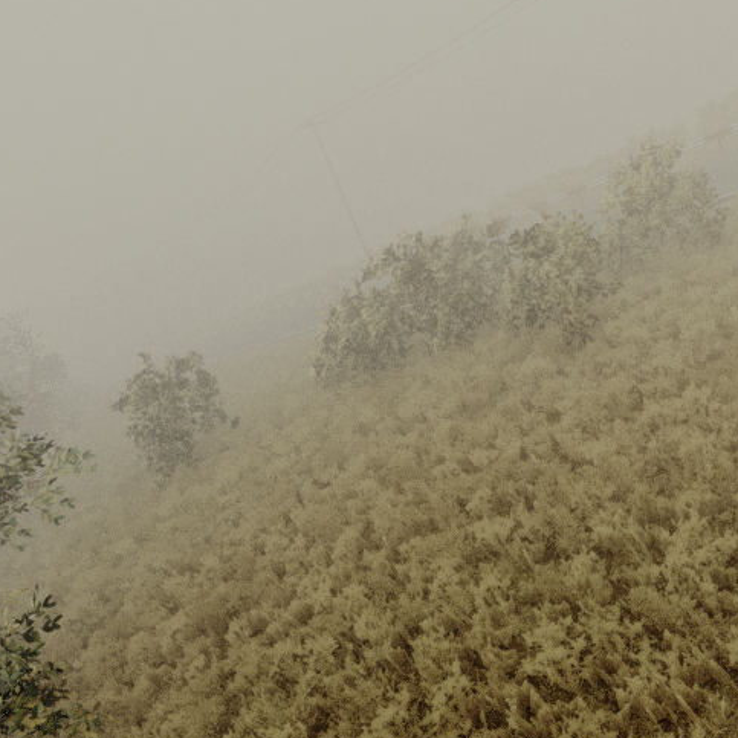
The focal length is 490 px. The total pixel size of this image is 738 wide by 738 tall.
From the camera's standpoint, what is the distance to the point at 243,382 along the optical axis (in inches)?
958

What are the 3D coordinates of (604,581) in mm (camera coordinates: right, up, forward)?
(2590, -2342, 5107)

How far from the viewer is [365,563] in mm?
7372

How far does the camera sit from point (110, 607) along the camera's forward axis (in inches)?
400

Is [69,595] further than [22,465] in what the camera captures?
Yes

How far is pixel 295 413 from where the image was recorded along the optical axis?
16530 mm

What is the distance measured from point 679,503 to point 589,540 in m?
1.16

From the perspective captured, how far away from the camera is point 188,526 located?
1196cm

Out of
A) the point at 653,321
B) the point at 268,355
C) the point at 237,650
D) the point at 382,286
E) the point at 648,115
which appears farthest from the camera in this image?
the point at 648,115

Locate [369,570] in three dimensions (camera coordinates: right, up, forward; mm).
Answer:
(10, -2974, 7049)

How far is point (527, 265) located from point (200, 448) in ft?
38.6

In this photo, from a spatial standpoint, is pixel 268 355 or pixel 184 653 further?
pixel 268 355

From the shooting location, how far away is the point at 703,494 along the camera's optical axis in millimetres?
5523

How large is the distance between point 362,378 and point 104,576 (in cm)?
813

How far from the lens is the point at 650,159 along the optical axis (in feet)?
41.3

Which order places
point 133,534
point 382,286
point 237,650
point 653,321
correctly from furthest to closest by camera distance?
point 382,286, point 133,534, point 653,321, point 237,650

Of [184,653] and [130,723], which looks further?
[184,653]

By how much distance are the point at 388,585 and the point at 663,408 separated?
4.77 metres

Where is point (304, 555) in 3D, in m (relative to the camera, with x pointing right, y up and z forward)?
(-1.14, -3.36, 8.71)

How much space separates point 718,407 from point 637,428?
120 cm

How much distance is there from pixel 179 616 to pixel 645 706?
7.15 meters

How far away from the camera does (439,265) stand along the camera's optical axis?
13.4m
